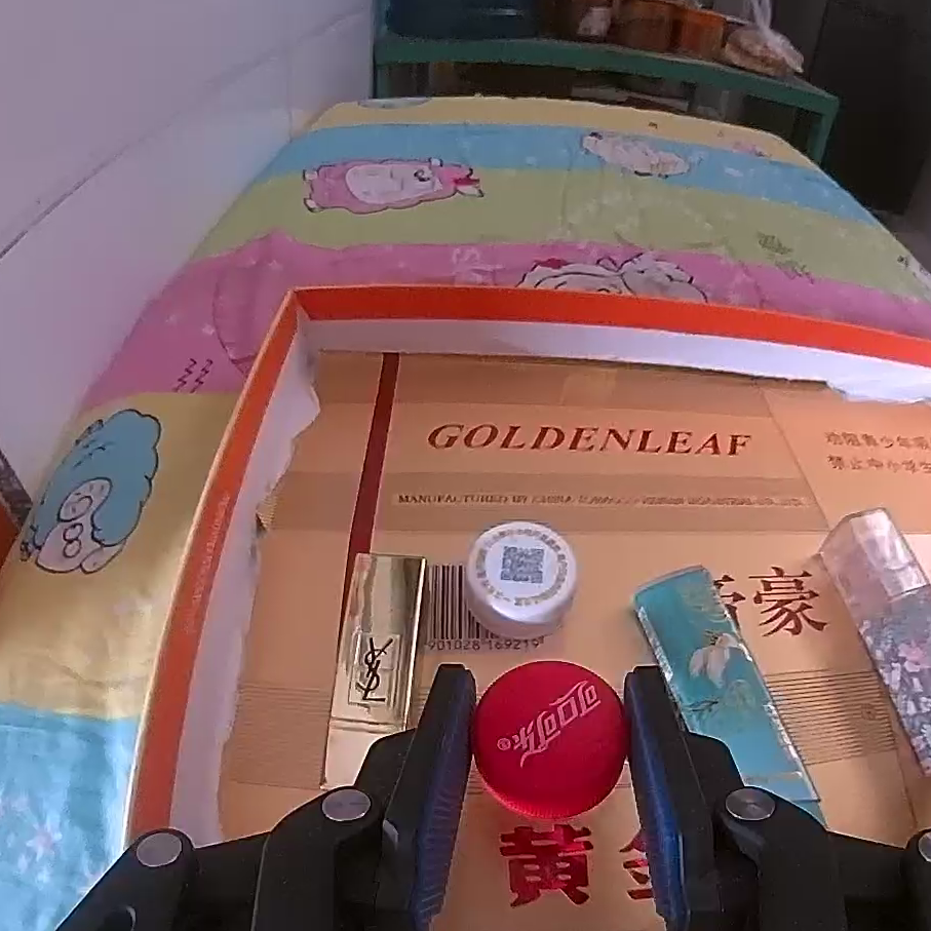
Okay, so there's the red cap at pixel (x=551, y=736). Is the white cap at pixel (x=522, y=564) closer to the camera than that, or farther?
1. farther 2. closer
1
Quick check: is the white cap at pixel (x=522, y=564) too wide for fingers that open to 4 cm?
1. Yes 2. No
2
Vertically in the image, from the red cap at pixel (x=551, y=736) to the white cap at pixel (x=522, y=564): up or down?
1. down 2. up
2
